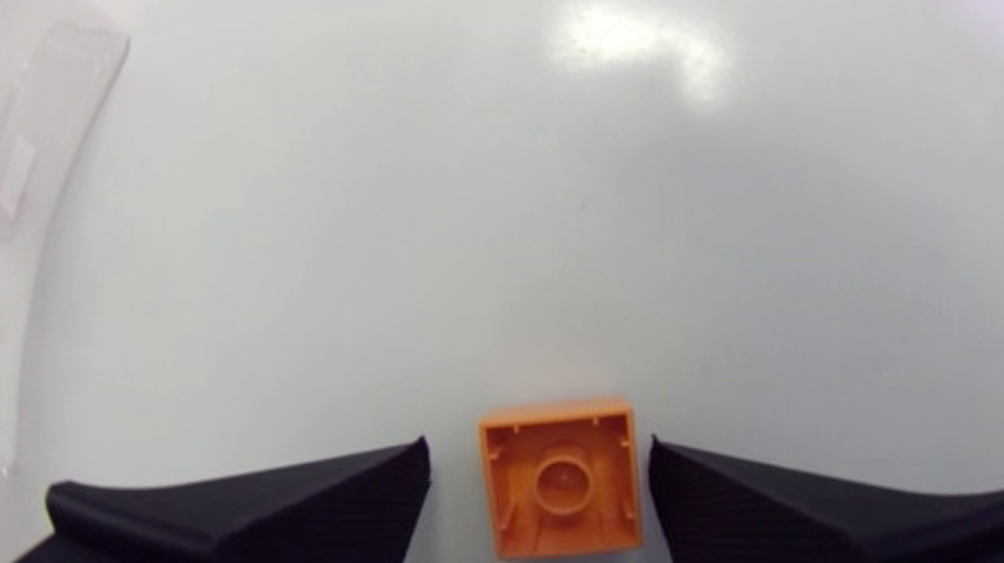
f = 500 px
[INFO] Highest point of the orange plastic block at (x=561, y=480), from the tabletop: 22mm
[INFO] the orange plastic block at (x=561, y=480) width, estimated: 31mm
